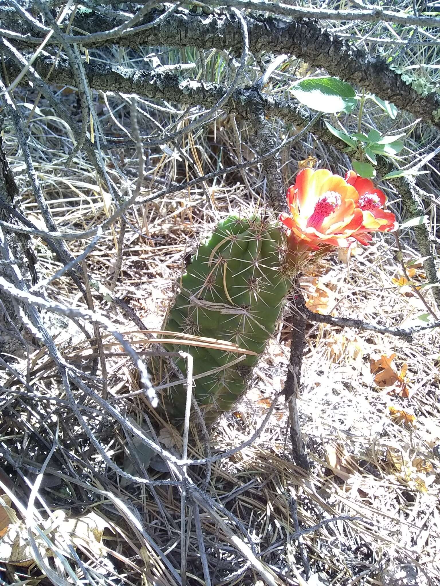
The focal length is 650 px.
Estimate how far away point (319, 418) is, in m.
0.535
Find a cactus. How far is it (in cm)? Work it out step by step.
Location: (226, 310)
Opposite edges: (178, 422), (257, 217)
Apparent size = √((257 − 178)² + (422 − 217)²) = 220 px
True size ≈ 15.4 cm
Depth = focal length × true size ÷ apparent size = 650 × 15.4 ÷ 220 = 45.5 cm
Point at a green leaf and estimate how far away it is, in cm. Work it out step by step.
Location: (325, 94)
Opposite edges: (290, 88), (355, 100)
Apparent size = √((355 − 290)² + (100 − 88)²) = 66 px
True size ≈ 3.9 cm
Depth = focal length × true size ÷ apparent size = 650 × 3.9 ÷ 66 = 38.4 cm
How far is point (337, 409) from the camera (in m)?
0.559
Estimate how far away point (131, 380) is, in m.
0.504
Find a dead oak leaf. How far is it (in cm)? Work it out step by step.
Location: (389, 375)
Opposite edges: (376, 359), (406, 396)
Apparent size = √((406 − 376)² + (396 − 359)²) = 48 px
True size ≈ 4.3 cm
Depth = focal length × true size ÷ apparent size = 650 × 4.3 ÷ 48 = 58.2 cm
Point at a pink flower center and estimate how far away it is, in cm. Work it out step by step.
Location: (324, 209)
Opposite edges: (310, 227), (335, 191)
Apparent size = √((335 − 310)² + (227 − 191)²) = 44 px
True size ≈ 2.8 cm
Depth = focal length × true size ÷ apparent size = 650 × 2.8 ÷ 44 = 41.4 cm
